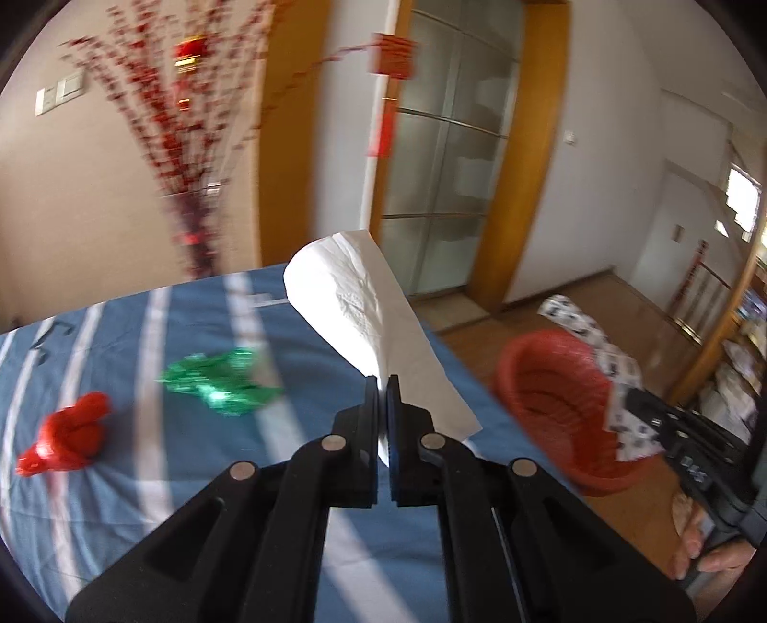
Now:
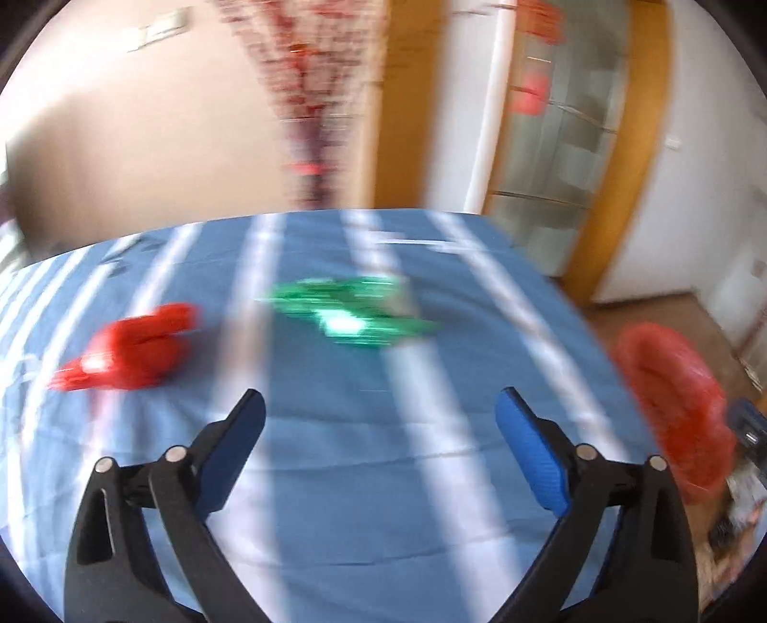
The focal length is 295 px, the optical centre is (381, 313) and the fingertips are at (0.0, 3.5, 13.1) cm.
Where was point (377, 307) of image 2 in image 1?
[238, 380]
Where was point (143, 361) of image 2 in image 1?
[78, 446]
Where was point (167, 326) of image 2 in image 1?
[90, 414]
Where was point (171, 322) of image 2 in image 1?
[93, 410]
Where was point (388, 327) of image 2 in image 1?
[243, 398]
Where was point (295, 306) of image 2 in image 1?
[184, 385]
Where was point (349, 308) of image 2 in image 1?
[214, 384]
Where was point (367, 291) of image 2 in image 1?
[234, 362]
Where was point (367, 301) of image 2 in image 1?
[232, 374]
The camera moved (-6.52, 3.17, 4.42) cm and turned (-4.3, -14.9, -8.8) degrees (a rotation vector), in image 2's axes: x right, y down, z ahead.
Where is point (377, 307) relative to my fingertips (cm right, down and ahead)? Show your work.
In image 1: (238, 380)
Lens distortion: too large to triangulate
Depth by eye ≈ 24.7 cm
Right of the camera = (x - centre x) · depth / focal length = (377 - 381) · 24.7 / 295 = -0.3 cm
Down from the camera = (y - centre y) · depth / focal length = (307 - 313) · 24.7 / 295 = -0.5 cm
Offset = (right, down, depth) - fingertips = (-0.3, -0.5, 24.7) - (0.0, 3.5, 13.1) = (-0.3, -4.0, 11.6) cm
Is that point where the fingertips would close? no
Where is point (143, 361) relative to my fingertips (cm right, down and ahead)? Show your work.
In image 1: (78, 446)
Lens distortion: too large to triangulate
Depth by eye ≈ 15.8 cm
Right of the camera ≈ -17.0 cm
Down from the camera ≈ 3.5 cm
Offset = (right, down, depth) - fingertips = (-17.0, 3.5, 15.8) - (0.0, 3.5, 13.1) = (-17.0, 0.0, 2.7) cm
Is that point where the fingertips would close? no
